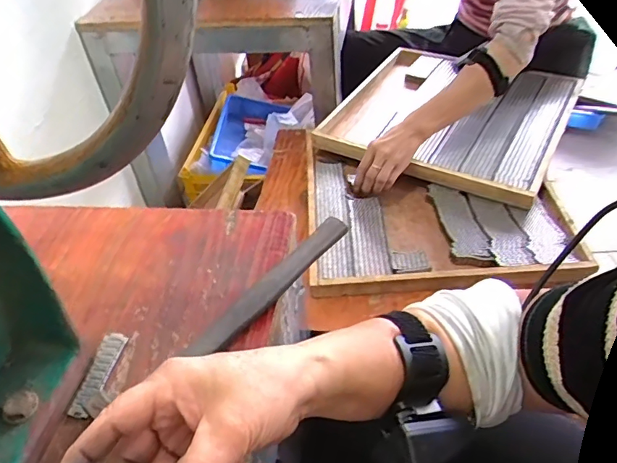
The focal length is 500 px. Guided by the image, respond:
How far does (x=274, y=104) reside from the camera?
5.412 ft

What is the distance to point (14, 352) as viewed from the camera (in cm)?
41.1

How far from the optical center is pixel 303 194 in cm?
92.2

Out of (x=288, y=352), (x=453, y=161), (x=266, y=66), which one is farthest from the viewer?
(x=266, y=66)

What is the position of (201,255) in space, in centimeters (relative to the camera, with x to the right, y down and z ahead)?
(-10.7, 2.4, 50.2)

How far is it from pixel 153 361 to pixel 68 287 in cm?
13.7

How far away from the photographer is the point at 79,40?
995 millimetres

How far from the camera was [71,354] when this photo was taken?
40.3cm

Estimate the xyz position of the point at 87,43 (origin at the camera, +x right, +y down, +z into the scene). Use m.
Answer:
(-0.436, -0.372, 0.995)

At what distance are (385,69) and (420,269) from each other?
2.017 ft

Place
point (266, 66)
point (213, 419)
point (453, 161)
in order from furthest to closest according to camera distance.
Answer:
point (266, 66) → point (453, 161) → point (213, 419)

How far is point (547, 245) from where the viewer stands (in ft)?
2.452

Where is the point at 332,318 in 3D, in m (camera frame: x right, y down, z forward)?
(0.033, 0.122, 0.706)

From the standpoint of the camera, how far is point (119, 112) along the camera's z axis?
0.323 m

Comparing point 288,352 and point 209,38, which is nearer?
point 288,352

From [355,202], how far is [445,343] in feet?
1.726

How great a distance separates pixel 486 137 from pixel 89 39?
0.786m

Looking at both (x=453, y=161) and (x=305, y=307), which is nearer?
(x=305, y=307)

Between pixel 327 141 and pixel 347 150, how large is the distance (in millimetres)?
44

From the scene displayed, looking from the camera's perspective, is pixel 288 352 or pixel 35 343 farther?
pixel 35 343

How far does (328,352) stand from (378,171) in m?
0.558

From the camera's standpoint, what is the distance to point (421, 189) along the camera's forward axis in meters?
0.867

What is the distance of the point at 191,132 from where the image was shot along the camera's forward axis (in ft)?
5.441
